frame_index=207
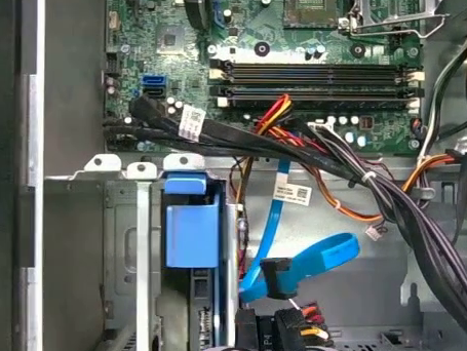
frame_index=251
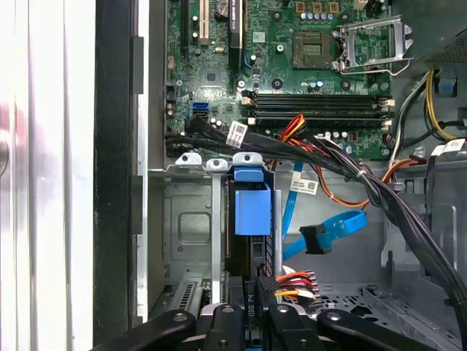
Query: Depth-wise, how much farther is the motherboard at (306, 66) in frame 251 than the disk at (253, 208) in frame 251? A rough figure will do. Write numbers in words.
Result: Six inches.
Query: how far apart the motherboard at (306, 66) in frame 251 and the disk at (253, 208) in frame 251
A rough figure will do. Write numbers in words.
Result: Eight inches.
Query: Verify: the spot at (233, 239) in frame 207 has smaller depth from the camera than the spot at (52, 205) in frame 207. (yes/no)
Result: Yes.
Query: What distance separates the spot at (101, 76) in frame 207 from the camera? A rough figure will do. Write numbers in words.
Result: Twelve inches.
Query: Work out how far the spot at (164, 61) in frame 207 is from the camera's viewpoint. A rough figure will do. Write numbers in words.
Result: Twelve inches.
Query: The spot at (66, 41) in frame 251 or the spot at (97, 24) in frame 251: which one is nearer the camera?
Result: The spot at (97, 24) in frame 251.
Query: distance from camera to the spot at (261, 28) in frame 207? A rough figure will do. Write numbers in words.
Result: Twelve inches.
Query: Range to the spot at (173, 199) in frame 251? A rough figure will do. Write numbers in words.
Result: Thirteen inches.
